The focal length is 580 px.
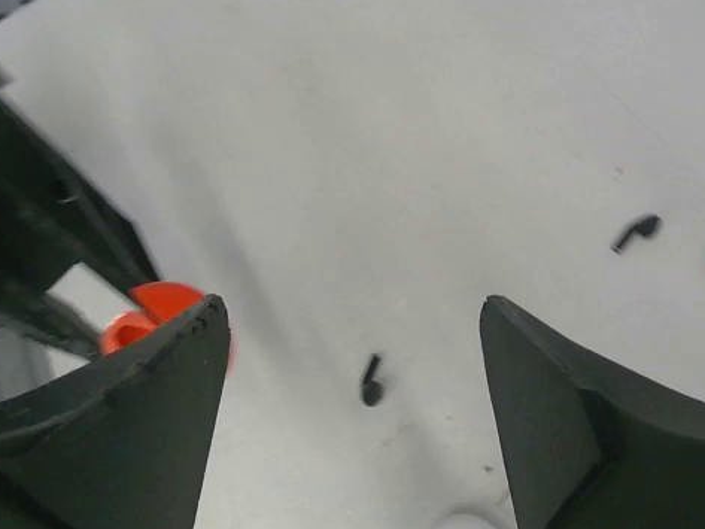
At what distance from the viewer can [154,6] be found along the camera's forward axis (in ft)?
1.754

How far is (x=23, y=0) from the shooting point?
2.172ft

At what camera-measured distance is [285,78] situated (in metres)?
0.468

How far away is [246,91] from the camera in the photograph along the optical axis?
0.473m

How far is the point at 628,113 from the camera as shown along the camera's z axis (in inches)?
15.28

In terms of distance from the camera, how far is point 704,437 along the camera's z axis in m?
0.060

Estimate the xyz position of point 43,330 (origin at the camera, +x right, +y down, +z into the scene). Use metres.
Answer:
(-0.115, 0.024, 0.218)

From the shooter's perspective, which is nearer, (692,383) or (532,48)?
(692,383)

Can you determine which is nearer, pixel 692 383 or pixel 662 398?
pixel 662 398

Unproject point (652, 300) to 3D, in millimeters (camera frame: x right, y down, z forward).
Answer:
(180, 21, 345)

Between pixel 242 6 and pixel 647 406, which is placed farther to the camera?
pixel 242 6

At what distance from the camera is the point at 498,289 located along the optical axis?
1.211 feet

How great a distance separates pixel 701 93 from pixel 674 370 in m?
0.191

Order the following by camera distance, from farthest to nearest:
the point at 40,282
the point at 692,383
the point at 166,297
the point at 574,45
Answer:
the point at 574,45, the point at 692,383, the point at 40,282, the point at 166,297

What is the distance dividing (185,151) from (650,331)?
361 millimetres

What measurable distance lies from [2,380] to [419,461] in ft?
1.040

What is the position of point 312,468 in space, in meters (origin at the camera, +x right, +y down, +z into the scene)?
(-0.024, 0.124, 0.360)

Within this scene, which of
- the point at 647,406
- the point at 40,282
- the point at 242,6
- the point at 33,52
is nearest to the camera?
the point at 647,406

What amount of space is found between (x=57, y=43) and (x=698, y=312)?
1.916ft

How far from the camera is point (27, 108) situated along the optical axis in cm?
52.8

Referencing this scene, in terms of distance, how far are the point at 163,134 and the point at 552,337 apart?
0.433 meters

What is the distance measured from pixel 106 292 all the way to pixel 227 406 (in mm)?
136

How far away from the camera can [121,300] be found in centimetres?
43.3
